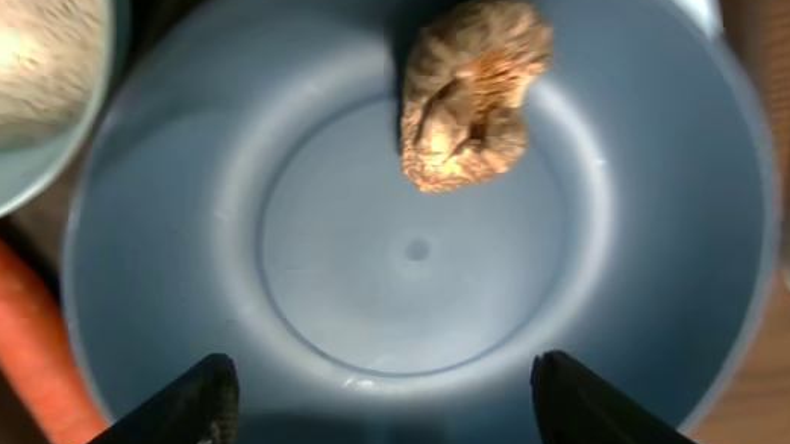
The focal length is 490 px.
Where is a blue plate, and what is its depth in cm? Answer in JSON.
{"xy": [202, 308], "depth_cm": 16.5}
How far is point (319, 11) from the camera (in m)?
0.13
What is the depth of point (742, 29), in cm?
17.3
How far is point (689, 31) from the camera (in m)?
0.12
